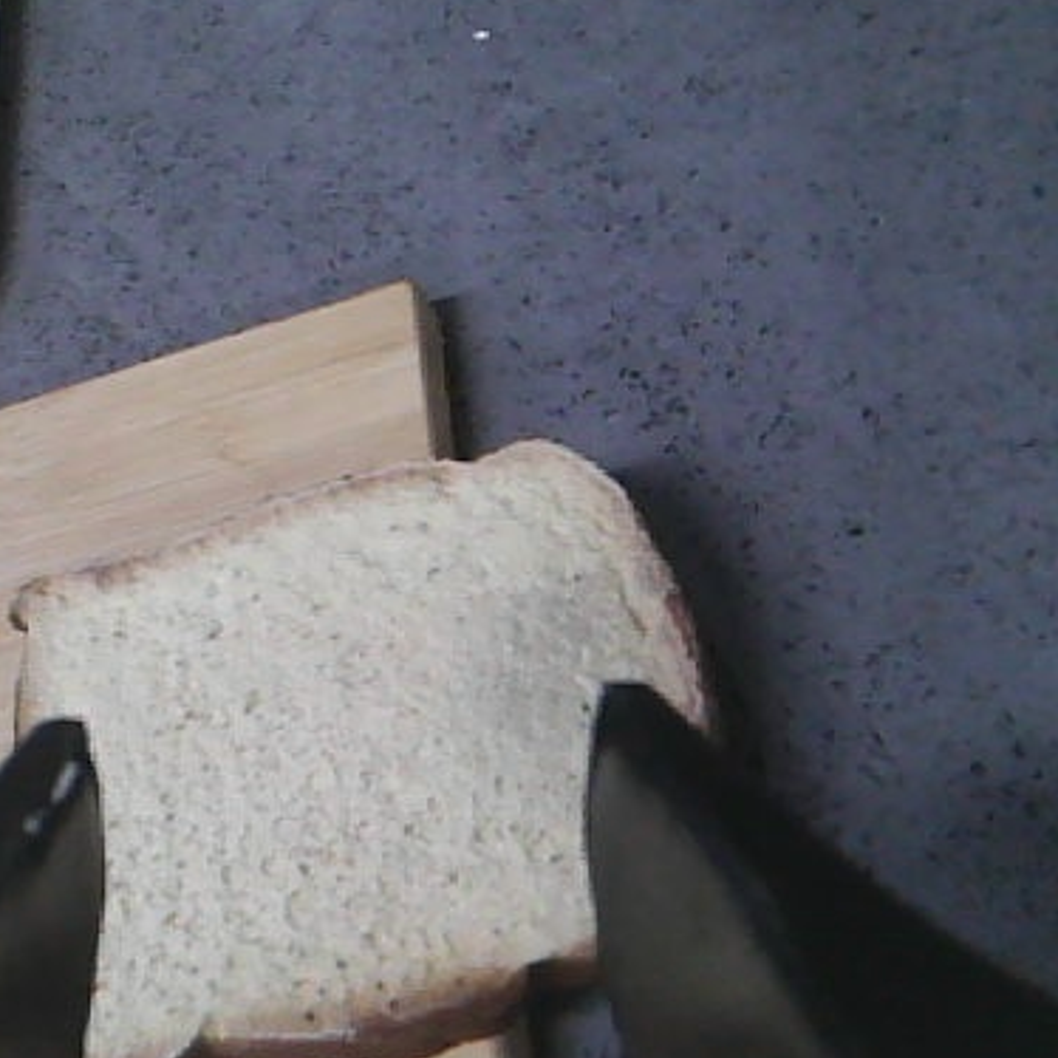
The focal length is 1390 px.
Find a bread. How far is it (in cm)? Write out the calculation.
Position in the image: (332, 697)
Opposite edges: (312, 492), (422, 1053)
Size in the image = sqrt((422 - 312)^2 + (1053 - 492)^2) = 572 px
True size: about 10.7 cm
Depth = focal length * true size / size in the image = 1390 * 10.7 / 572 = 26.0 cm
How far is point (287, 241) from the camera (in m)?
0.377
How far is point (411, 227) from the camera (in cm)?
36.2
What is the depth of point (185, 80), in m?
0.433
